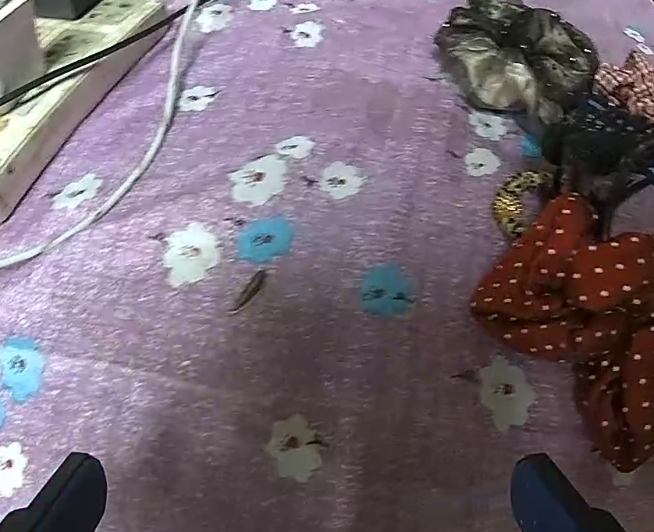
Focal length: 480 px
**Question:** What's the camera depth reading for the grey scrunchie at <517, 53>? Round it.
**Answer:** Around 23cm.

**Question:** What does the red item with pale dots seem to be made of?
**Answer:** Soft fabric

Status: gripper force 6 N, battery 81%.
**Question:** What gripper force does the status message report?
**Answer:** The reported gripper force is 6 N.

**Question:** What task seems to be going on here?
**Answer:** The gripper seems to be getting ready to pick up or sort the hair ties on the flowered cloth.

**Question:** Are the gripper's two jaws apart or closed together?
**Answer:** The two jaws are apart.

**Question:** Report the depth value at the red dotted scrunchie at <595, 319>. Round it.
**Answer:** Around 14cm.

